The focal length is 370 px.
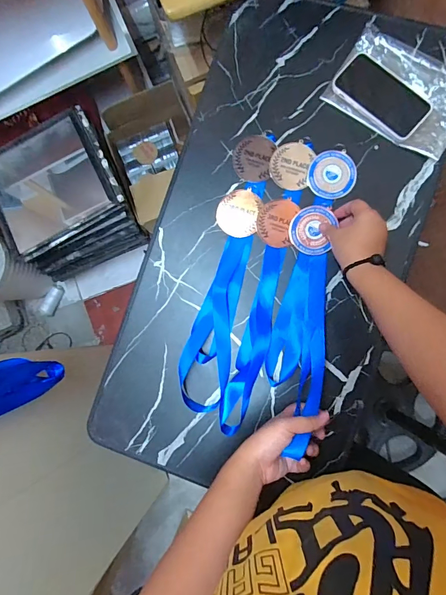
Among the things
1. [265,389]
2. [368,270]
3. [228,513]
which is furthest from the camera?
[265,389]

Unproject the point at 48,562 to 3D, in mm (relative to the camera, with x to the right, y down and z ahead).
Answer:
(-351, 535, 750)

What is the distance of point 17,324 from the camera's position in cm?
133.9

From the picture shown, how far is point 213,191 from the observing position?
609mm

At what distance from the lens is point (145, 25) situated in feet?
3.962

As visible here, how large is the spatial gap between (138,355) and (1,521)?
390 mm

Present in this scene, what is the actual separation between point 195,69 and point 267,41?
0.807ft

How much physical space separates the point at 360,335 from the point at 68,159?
1.207 meters

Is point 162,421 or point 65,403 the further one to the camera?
point 65,403

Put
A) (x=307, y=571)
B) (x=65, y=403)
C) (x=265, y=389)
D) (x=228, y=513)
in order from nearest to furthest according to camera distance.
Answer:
(x=307, y=571), (x=228, y=513), (x=265, y=389), (x=65, y=403)

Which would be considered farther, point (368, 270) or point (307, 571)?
point (368, 270)

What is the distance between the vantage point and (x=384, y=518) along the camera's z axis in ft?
0.937

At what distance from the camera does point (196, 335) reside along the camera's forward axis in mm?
586

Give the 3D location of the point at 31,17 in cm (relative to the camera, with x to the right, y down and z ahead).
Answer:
(-55.1, -80.4, 106.9)

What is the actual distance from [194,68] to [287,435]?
0.775m

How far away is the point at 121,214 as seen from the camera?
1.115m

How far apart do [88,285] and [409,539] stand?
1.280 meters

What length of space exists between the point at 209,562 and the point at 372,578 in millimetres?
200

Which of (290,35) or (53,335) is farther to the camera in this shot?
(53,335)

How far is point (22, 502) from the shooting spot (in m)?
0.703

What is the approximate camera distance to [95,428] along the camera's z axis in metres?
0.604

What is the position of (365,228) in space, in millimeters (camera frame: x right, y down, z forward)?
(192, -93, 501)

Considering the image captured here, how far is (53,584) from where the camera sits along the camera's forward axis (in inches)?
29.68
